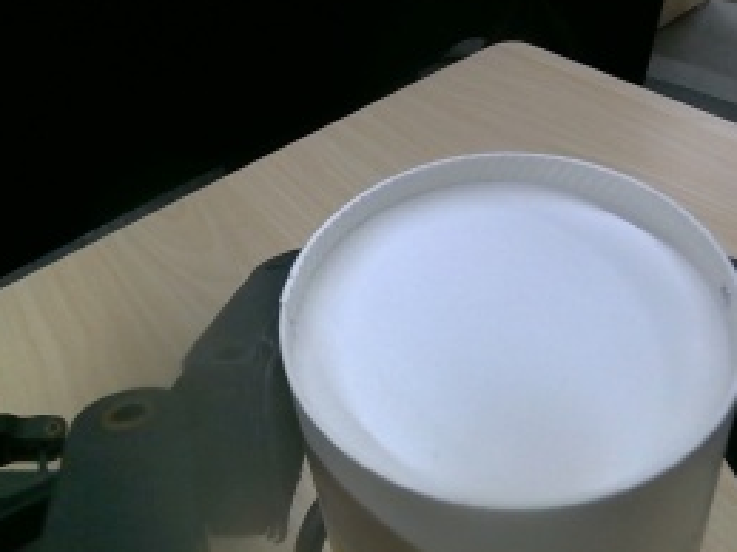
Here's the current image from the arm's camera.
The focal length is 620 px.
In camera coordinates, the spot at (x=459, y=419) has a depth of 6.9 cm.
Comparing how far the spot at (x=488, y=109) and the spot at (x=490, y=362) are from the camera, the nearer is the spot at (x=490, y=362).
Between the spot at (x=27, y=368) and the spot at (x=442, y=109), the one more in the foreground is the spot at (x=27, y=368).
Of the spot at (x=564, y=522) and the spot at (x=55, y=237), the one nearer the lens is the spot at (x=564, y=522).
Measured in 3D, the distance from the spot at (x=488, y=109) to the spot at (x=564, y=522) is 47.5 cm.
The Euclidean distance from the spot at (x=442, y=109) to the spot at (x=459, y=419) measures 47.1 cm.
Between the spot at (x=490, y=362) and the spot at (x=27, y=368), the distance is 37.9 cm.
